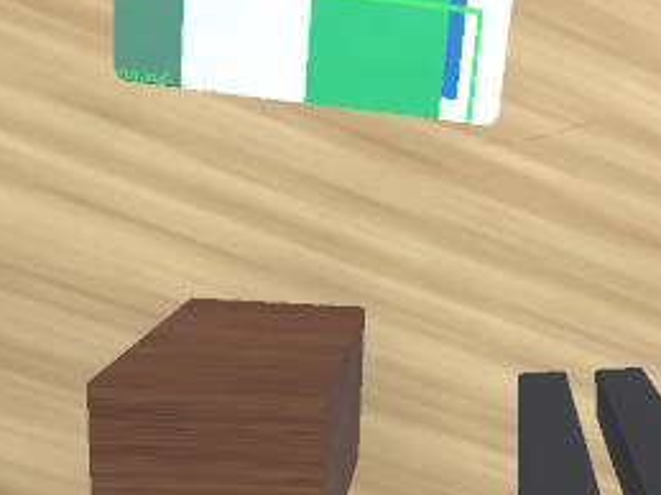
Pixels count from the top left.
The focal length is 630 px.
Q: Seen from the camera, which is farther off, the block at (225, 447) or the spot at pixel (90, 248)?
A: spot at pixel (90, 248)
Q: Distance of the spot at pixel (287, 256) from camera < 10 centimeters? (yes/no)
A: no
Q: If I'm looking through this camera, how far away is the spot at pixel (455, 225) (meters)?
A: 0.150
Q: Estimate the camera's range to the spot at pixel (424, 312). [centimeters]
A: 15.8
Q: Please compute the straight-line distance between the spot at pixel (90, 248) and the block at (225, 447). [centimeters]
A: 6.6
